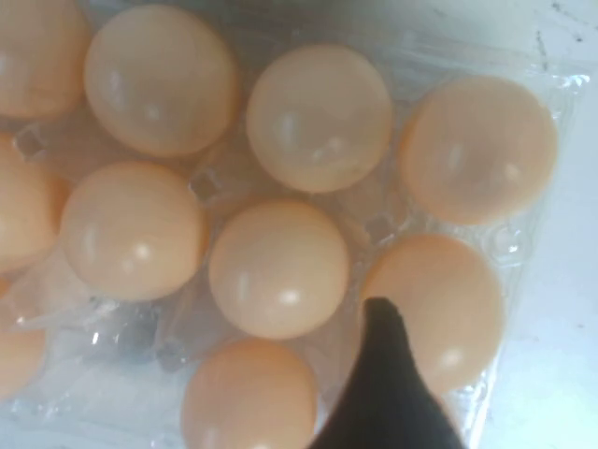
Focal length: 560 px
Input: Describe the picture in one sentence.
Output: Light brown eggs sit in a clear plastic carton on a pale surface, with a blurry dark object poking in from the bottom edge.
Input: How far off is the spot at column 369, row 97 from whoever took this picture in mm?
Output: 166
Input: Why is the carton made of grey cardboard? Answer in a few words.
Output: It isn't; it's clear plastic.
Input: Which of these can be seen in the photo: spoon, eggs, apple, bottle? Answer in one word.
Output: Eggs
